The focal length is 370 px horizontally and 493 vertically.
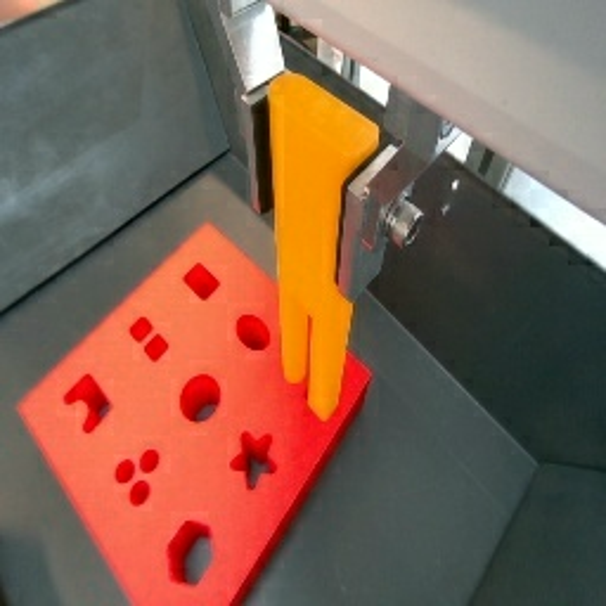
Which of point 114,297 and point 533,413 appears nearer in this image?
point 533,413

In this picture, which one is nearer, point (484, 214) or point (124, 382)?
point (484, 214)

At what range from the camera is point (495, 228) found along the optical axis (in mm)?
313

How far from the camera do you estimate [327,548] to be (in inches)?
12.82

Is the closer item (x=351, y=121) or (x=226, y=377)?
(x=351, y=121)

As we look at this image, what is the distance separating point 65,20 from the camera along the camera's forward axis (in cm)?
45.5

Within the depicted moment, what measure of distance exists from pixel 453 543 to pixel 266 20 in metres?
0.344

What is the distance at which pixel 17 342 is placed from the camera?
41.3 centimetres

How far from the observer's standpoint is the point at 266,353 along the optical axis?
354mm

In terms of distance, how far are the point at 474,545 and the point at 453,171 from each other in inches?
9.88

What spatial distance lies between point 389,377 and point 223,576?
220 millimetres

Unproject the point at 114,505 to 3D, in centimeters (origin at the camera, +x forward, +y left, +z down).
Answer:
(29.3, 14.5, 12.2)

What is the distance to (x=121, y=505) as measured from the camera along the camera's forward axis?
293 mm

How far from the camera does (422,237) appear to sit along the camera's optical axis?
37.1 centimetres

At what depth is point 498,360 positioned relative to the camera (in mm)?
355

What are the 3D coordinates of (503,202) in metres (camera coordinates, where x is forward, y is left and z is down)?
(0.301, -0.170, -0.062)

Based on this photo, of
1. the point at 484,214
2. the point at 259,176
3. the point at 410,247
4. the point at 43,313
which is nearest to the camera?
the point at 259,176

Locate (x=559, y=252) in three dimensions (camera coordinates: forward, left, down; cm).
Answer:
(28.1, -20.2, -2.9)

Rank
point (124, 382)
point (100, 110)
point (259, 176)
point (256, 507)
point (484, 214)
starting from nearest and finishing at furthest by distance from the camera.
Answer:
point (259, 176)
point (256, 507)
point (484, 214)
point (124, 382)
point (100, 110)

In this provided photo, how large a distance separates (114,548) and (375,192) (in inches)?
11.30

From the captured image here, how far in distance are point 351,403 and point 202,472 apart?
0.447 feet

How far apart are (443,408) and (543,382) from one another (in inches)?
3.63

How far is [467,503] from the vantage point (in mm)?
342
